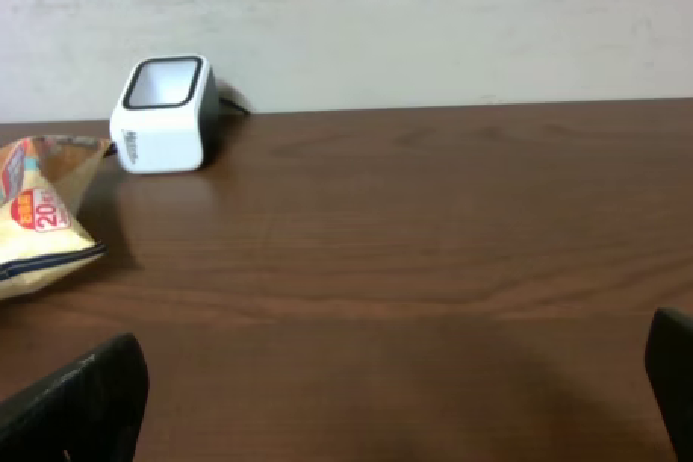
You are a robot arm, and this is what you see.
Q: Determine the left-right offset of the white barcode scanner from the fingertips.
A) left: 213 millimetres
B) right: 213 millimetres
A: A
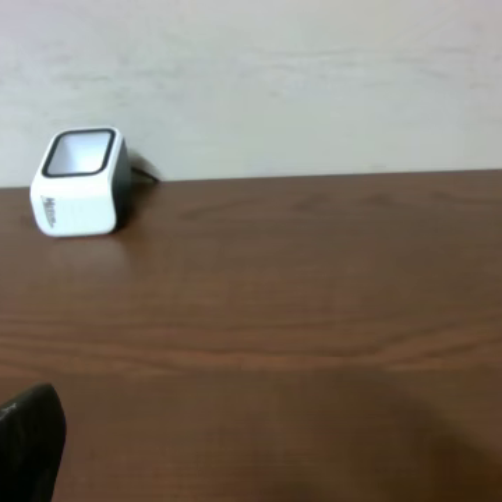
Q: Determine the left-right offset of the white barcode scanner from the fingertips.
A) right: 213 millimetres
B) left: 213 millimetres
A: B
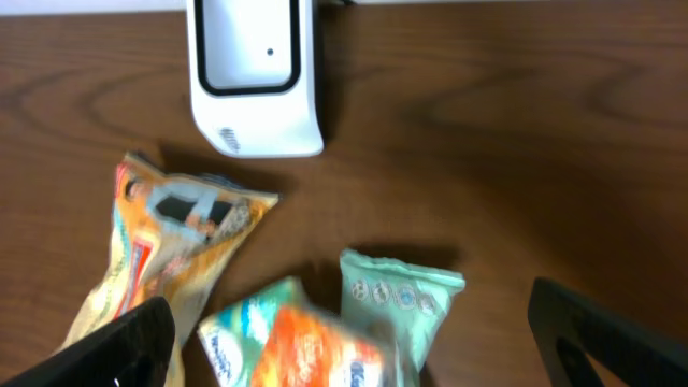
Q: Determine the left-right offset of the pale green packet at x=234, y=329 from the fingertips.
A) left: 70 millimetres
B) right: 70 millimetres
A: A
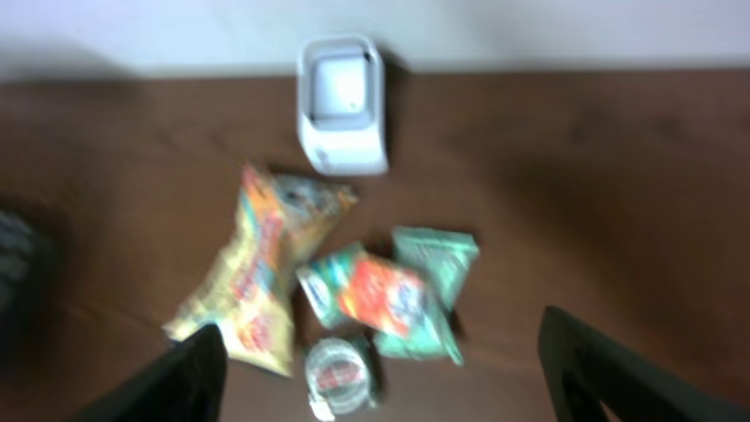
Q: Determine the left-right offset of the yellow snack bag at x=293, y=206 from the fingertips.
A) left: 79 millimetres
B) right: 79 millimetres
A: A
